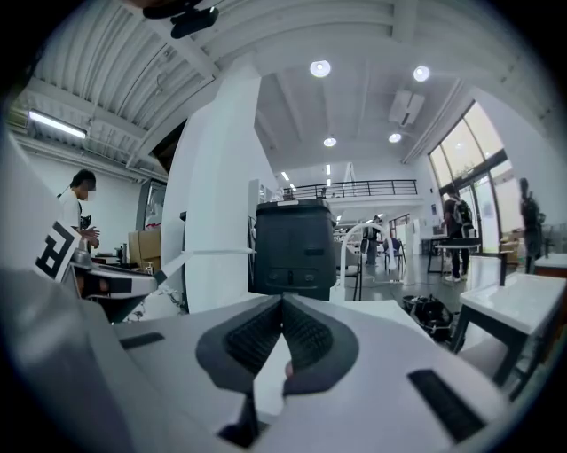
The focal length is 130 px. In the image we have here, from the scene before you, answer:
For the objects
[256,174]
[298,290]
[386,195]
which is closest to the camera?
[298,290]

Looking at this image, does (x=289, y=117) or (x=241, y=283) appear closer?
(x=241, y=283)

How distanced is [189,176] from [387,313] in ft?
5.726

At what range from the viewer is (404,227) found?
4414mm

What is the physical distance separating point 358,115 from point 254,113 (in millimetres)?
5121

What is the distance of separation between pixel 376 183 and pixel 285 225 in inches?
238.10

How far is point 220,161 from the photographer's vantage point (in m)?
0.532

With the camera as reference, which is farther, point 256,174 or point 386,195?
point 386,195

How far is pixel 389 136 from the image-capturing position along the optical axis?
3.969m

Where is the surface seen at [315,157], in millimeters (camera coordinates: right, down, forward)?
(1437, -3129, 5575)

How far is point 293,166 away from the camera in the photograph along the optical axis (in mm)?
6063

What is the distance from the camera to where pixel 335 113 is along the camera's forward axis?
3769 mm

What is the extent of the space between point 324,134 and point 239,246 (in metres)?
5.923

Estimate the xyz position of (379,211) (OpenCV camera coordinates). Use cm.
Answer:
(418.5, -66.9, 510.8)

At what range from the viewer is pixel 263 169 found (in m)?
2.781

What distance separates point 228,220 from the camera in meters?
0.582

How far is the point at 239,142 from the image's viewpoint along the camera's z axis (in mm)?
661

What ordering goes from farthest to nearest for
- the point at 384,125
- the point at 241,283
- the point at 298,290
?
the point at 384,125, the point at 298,290, the point at 241,283

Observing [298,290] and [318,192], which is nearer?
[298,290]

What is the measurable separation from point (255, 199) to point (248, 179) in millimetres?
1420

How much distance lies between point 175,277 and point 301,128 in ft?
19.453

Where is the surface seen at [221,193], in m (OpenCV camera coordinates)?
(-0.269, -0.143, 0.542)

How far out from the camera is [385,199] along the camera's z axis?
475.7 centimetres
